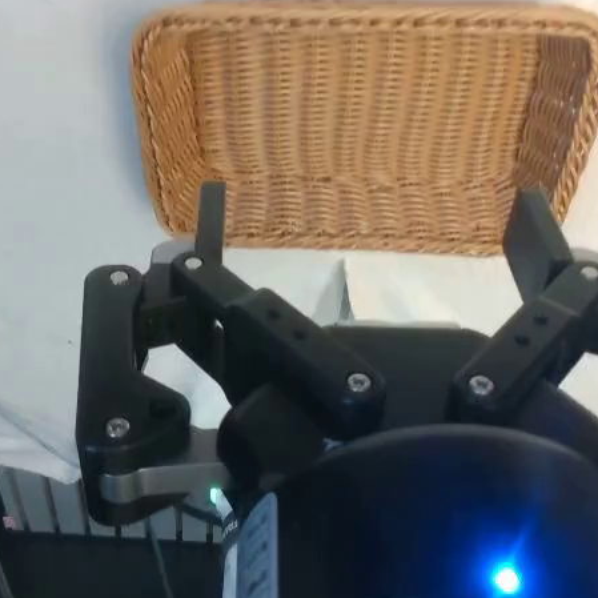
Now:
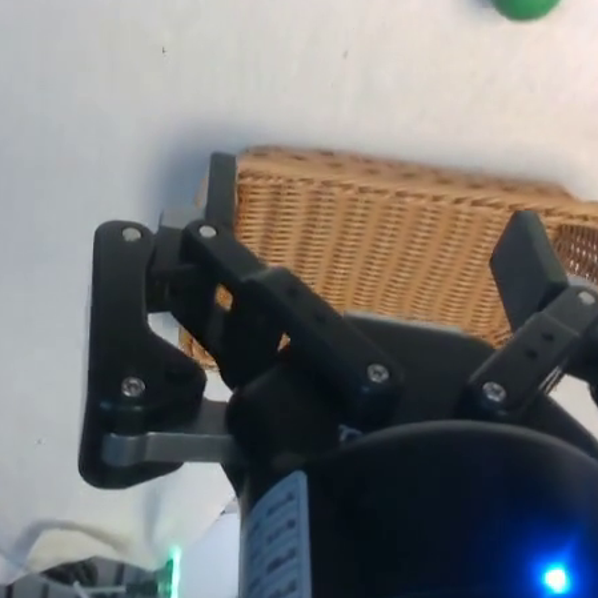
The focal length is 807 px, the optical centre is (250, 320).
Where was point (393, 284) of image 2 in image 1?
[372, 137]
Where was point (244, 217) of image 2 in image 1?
[201, 80]
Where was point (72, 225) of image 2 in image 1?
[43, 113]
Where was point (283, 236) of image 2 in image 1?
[244, 96]
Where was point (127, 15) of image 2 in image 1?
out of view
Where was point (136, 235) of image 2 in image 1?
moved
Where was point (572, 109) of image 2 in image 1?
out of view
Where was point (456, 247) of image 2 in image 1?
[429, 86]
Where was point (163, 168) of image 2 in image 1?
[113, 39]
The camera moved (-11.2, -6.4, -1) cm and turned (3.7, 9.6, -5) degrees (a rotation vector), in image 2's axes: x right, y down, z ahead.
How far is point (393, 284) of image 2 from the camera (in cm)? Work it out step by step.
Match in image 1: (372, 137)
Lens distortion: small
Without the rotation = (372, 137) rotated by (-3.7, -9.6, 5) degrees = (248, 198)
Disparity in x = 248 - 393 = -145 px
Pixels from centre = 248 - 250 = -2 px
Depth = (focal length * move right - pixels from centre * move ahead) / disparity = (807 * (-11.2) - (-2) * (-1)) / (-145) = (-9038.4 - 2) / (-145) = -9040.4 / (-145) = 62.3 cm
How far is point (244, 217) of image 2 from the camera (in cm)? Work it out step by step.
Match in image 1: (201, 80)
Lens distortion: small
Without the rotation = (201, 80) rotated by (-3.7, -9.6, 5) degrees = (84, 122)
Disparity in x = 84 - 244 = -160 px
Pixels from centre = 84 - 250 = -166 px
Depth = (focal length * move right - pixels from centre * move ahead) / disparity = (807 * (-11.2) - (-166) * (-1)) / (-160) = (-9038.4 - 166) / (-160) = -9204.4 / (-160) = 57.5 cm
